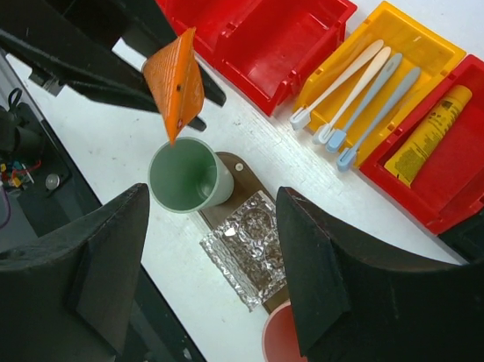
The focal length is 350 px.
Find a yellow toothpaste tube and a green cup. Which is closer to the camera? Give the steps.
Yellow toothpaste tube: pixel (430, 135), depth ≈ 43.1 cm
Green cup: pixel (189, 173), depth ≈ 49.6 cm
Comparison: 43.1 < 49.6
Answer: yellow toothpaste tube
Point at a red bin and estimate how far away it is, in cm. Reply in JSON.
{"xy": [474, 161], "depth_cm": 44.3}
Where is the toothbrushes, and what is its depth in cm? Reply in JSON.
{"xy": [351, 95], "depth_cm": 47.0}
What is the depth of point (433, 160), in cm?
45.7
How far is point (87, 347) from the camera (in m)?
0.08
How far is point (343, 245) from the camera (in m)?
0.08
